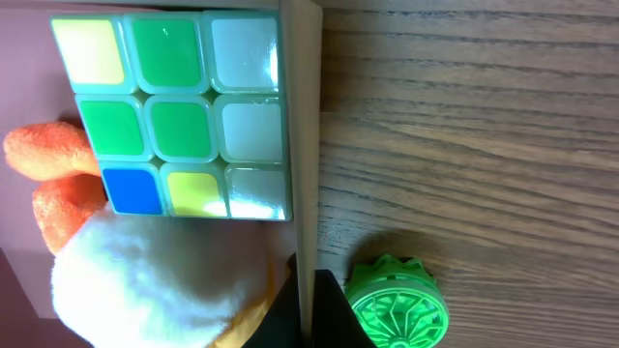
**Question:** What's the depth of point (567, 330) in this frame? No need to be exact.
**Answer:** About 178 mm

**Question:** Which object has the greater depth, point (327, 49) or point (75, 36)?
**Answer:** Point (327, 49)

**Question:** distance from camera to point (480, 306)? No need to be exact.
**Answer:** About 177 mm

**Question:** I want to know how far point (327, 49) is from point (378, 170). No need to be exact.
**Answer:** About 58 mm

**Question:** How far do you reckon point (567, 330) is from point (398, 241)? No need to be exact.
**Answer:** About 116 mm

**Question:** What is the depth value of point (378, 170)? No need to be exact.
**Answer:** About 146 mm

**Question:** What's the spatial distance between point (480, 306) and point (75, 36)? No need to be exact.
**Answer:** About 215 mm

